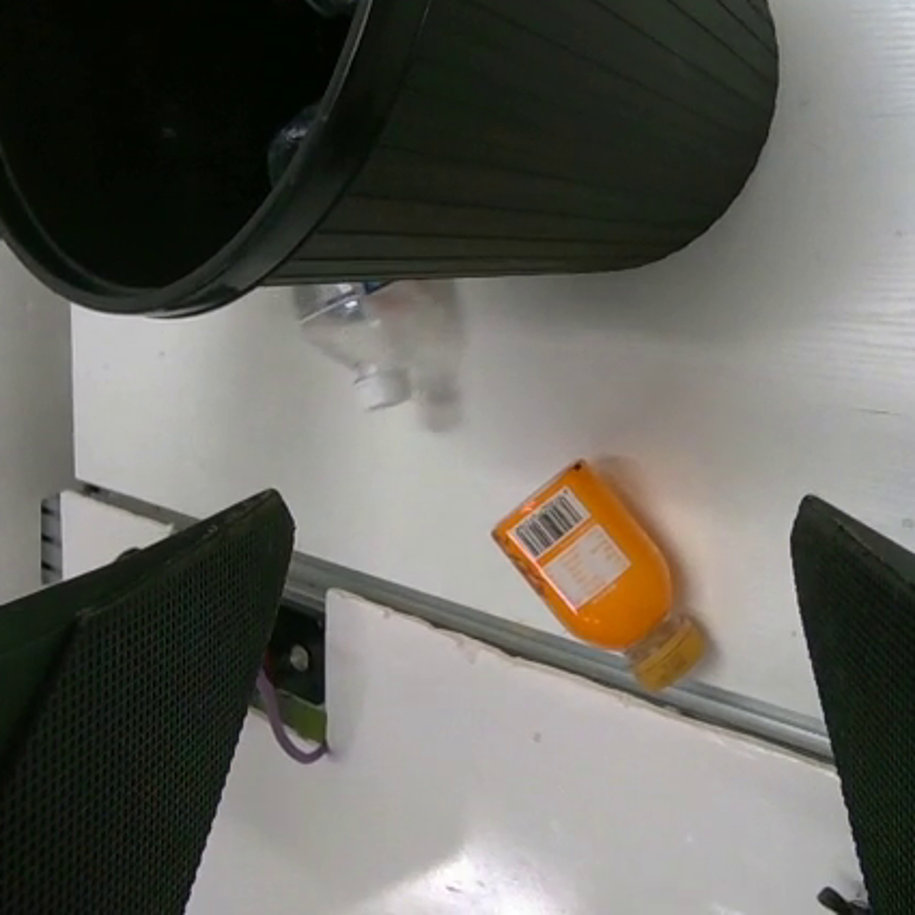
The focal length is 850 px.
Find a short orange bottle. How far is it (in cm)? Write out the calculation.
Position in the image: (571, 539)
Edges: (535, 493), (684, 674)
Size in the image = sqrt((684 - 535)^2 + (674 - 493)^2) = 234 px
Actual size: about 11.8 cm
Distance = focal length * actual size / size in the image = 850 * 11.8 / 234 = 42.9 cm
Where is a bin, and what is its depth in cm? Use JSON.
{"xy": [543, 87], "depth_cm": 24.2}
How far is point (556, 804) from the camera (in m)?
0.506
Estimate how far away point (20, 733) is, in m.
0.078
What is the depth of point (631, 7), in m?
0.262
